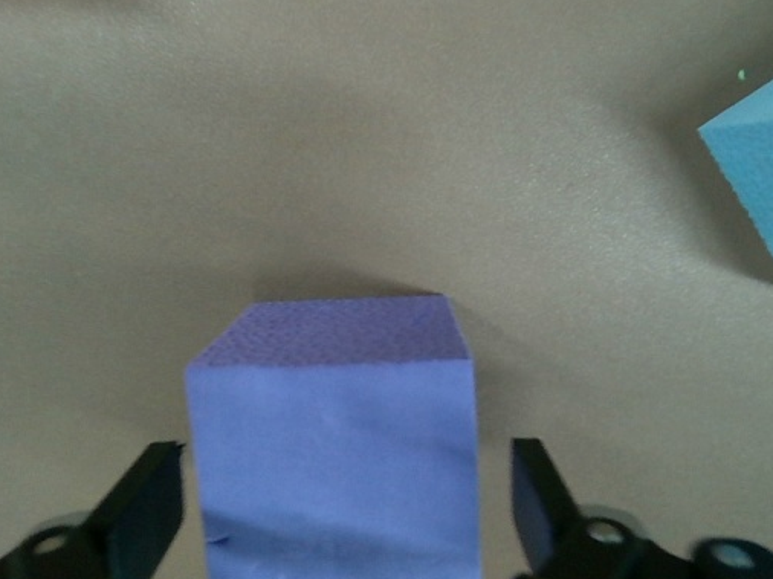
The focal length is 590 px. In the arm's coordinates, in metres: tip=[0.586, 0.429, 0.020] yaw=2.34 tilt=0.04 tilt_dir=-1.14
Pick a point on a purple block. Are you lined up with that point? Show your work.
Purple block: pixel (333, 442)
Going straight down, the gripper lands at: (346, 452)
Offset right in the picture ≈ 0.002 m
Offset up in the picture ≈ 0.023 m
Picture right, in the arm's axes = (cos(yaw), sin(yaw)) = (cos(2.34), sin(2.34)) = (-0.696, 0.718)
Picture up, in the arm's axes = (-sin(yaw), cos(yaw)) = (-0.718, -0.696)
Move = offset right · picture right + offset up · picture up = 0.002 · (-0.696, 0.718) + 0.023 · (-0.718, -0.696) = (-0.018, -0.015) m
New position = tip + move = (0.586, 0.429) + (-0.018, -0.015) = (0.568, 0.414) m
Length of the move = √((-0.018)² + (-0.015)²) = 0.023 m
Lined up (within 0.02 m)? 0.023 ≥ 0.02, so no
